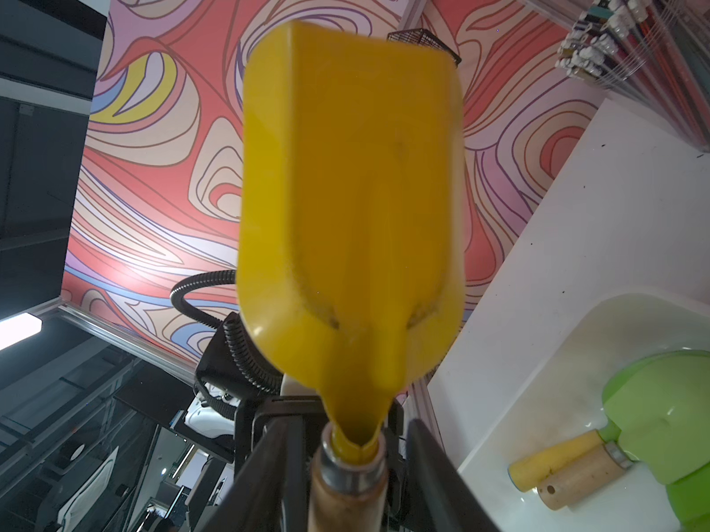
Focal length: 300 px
Depth order question: does the surface at (659, 158) come after the surface at (139, 28) going away from the camera? No.
Along the viewing direction, how far away is the surface at (582, 157) in centimeters? 52.1
Along the viewing direction, how far away is the surface at (431, 471) in centimeters? 7.2
Camera-to-surface at (508, 198) range in centimeters? 64.7
For my depth test, please say which of the surface at (623, 224) and the surface at (124, 85) is the farther object. surface at (124, 85)
What is the true 3D distance from the surface at (623, 224) to the surface at (508, 198) in centimeters? 27.2
